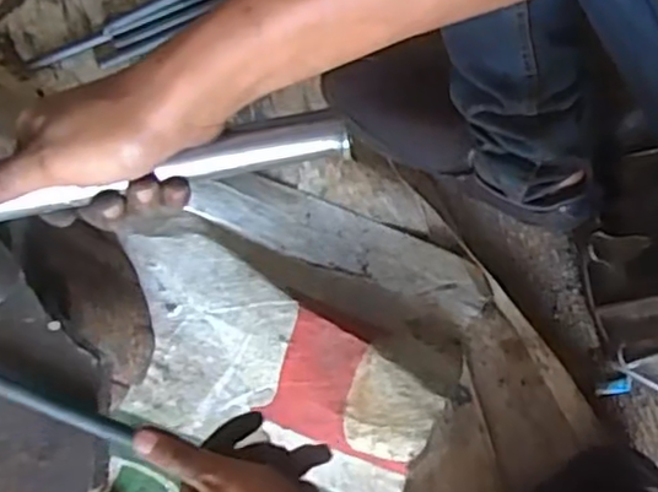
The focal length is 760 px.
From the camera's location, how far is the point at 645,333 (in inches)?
23.39

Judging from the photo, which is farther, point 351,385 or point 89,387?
point 351,385

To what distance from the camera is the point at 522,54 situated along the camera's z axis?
52.5 centimetres

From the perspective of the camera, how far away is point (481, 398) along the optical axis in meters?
0.670

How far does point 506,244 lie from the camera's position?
2.299ft

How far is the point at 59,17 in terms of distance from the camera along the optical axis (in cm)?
74.7

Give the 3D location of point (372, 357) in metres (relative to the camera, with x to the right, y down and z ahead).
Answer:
(0.037, 0.093, 0.641)

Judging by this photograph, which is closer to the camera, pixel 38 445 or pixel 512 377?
pixel 38 445

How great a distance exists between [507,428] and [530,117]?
0.278m

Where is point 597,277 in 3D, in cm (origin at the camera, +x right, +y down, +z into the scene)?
(24.0, 2.8, 67.1)

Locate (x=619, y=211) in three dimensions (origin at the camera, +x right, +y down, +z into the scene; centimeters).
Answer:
(24.7, -2.9, 63.5)

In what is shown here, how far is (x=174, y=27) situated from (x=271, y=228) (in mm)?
224

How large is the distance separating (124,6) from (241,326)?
1.106 ft

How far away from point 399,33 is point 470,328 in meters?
0.379

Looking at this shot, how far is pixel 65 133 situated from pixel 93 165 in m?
0.019

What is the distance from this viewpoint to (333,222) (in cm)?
70.5

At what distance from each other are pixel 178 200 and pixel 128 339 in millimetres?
268

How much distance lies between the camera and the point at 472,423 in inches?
26.17

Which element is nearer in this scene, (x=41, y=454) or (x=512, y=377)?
(x=41, y=454)

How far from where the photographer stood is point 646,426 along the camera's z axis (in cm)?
66.1

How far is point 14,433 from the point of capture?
46.2 centimetres

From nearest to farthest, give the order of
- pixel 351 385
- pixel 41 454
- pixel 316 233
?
1. pixel 41 454
2. pixel 351 385
3. pixel 316 233

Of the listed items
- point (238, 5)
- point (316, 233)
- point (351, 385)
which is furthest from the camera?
point (316, 233)
